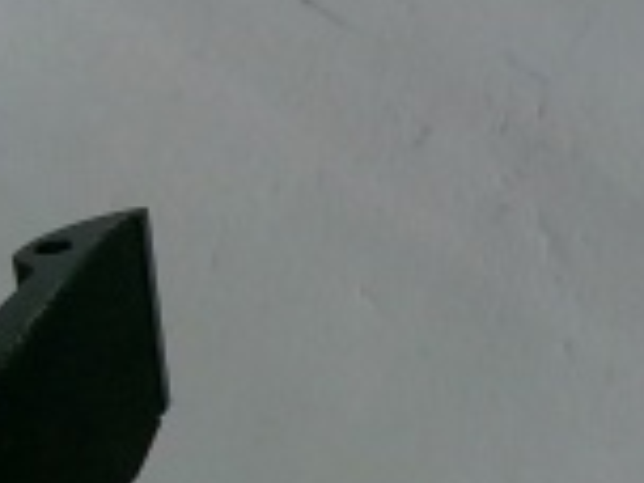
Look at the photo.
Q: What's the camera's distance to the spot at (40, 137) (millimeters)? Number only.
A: 243
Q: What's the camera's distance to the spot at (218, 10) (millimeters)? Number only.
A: 236
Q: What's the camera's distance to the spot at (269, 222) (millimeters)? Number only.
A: 237
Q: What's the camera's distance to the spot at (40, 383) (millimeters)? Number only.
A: 80
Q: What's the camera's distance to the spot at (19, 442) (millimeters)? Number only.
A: 76
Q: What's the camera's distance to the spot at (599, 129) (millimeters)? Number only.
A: 225
